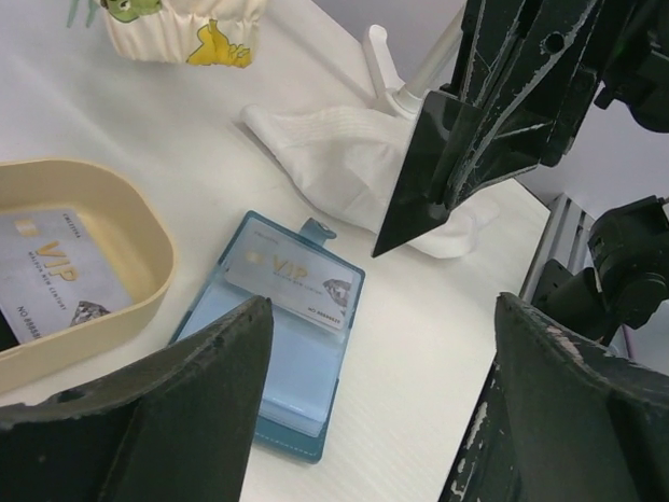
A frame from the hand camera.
Of the two objects the pale VIP card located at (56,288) and the tan tray located at (43,183), the closer one to the fingertips is the pale VIP card.
Moving the card holder located at (278,266) over to the pale VIP card requires a horizontal shift in the frame to the left.
Vertical direction in the photo, the card holder located at (278,266) to the tan tray located at (43,183): up.
